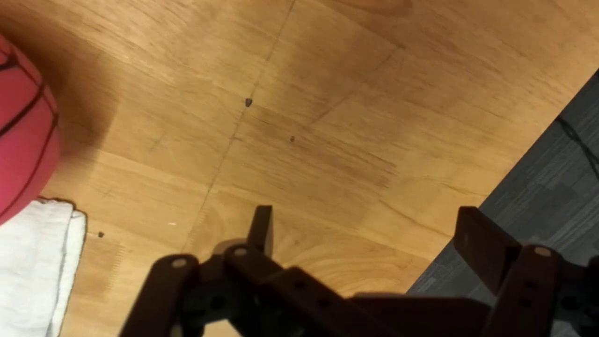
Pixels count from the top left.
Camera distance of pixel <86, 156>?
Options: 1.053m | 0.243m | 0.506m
0.243m

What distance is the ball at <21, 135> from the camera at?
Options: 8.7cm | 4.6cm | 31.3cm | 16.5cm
16.5cm

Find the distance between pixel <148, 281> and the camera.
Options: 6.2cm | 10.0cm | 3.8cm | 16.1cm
10.0cm

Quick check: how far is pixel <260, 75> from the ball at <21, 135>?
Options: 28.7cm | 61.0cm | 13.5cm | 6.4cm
13.5cm

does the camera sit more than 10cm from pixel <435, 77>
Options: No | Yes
Yes

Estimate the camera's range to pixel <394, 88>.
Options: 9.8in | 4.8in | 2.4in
9.8in

